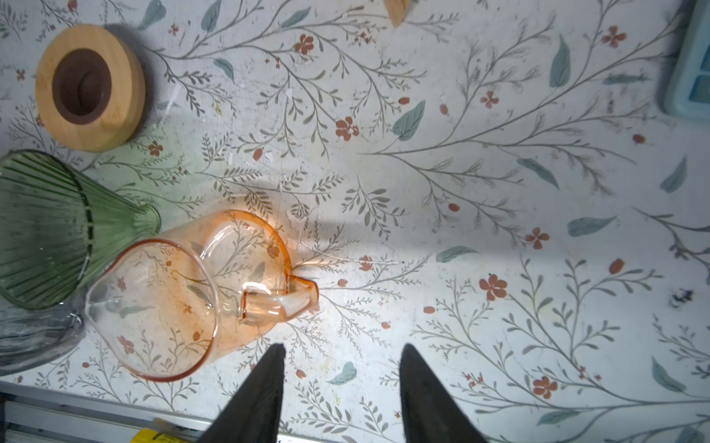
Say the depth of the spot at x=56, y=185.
Approx. 18.4 centimeters.
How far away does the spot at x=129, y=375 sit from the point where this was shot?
Approx. 24.3 centimeters.
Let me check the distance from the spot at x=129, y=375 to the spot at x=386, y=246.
Approx. 27.7 centimeters.
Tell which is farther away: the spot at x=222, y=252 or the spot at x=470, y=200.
The spot at x=222, y=252.
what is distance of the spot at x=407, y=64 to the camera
Approx. 19.6 centimeters.
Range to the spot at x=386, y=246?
Approx. 20.2 centimeters.
